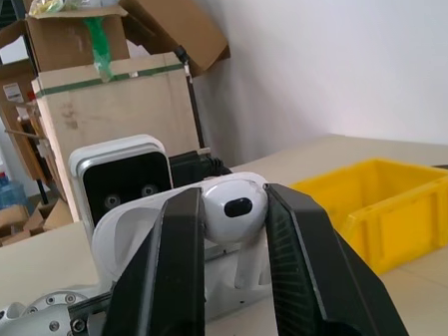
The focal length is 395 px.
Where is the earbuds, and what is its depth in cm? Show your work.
Position in the image: (235, 210)
Endpoints: (233, 180), (237, 242)
Span in pixels = √((237 - 233)² + (242 - 180)²) = 62 px
Actual span ≈ 1.5 cm
Depth = focal length × actual span / span in pixels = 395 × 1.5 / 62 = 9.6 cm
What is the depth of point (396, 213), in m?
0.381
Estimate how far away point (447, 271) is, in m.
0.383
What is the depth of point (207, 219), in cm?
9.4
